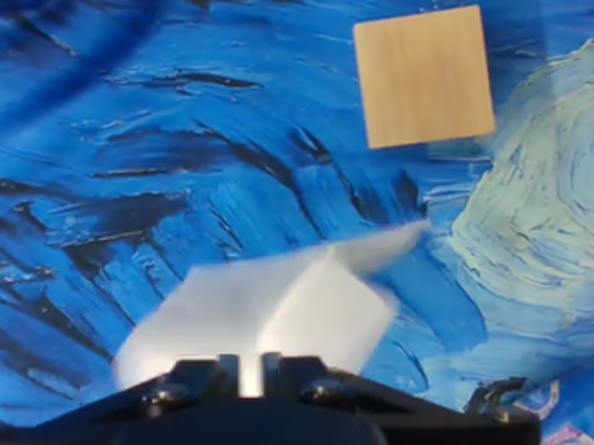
Scanning sideways across the image, starting from which edge, left or right, would the wooden cube near [424, 75] turn up sooner? Answer in JSON.
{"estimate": "right"}

Starting from the centre of the picture, which direction leads toward the wooden cube near [424, 75], left or right? Answer in JSON.
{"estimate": "right"}

